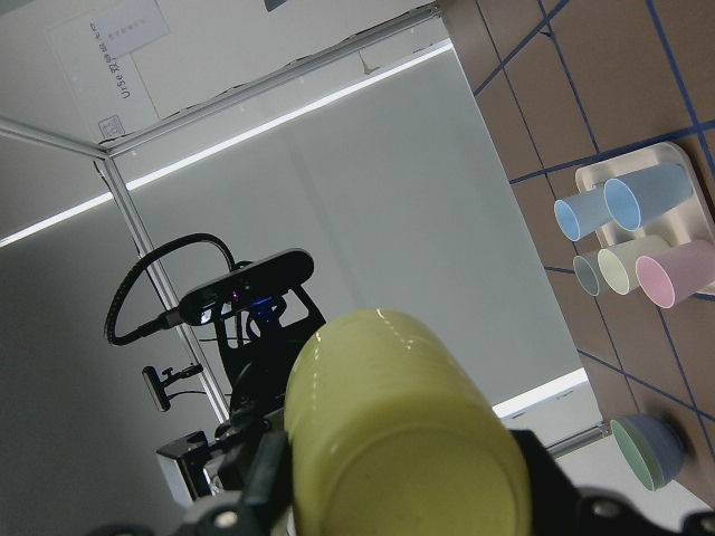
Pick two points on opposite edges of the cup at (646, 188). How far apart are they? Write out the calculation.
Actual span ≈ 6.4 cm
Opposite edges: (637, 170), (659, 214)
Span in the image = √((659 − 637)² + (214 − 170)²) = 49 px
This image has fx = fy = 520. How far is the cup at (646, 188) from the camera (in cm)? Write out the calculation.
Depth = focal length × actual span ÷ span in the image = 520 × 6.4 ÷ 49 = 67.9 cm
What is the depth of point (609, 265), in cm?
80.8
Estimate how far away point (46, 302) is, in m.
2.284
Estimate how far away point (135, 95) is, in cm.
232.1
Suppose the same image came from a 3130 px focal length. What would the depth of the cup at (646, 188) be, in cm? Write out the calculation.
Depth = focal length × actual span ÷ span in the image = 3130 × 6.4 ÷ 49 = 408.8 cm
